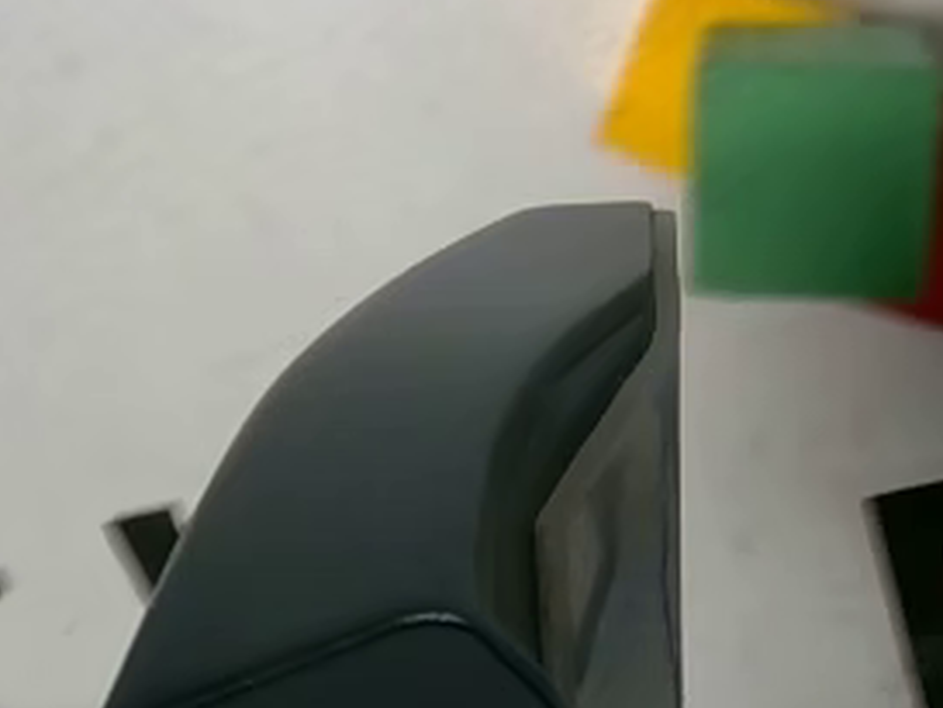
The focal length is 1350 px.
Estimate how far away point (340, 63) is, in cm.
29.5
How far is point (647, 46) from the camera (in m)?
0.266
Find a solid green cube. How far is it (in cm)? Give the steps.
Pixel: (820, 119)
Edges: (694, 154), (939, 164)
Span in the image = sqrt((939 - 694)**2 + (164 - 154)**2) = 245 px
True span ~ 4.2 cm
Distance = focal length * true span / span in the image = 1350 * 4.2 / 245 = 23.1 cm
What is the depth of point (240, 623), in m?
0.077
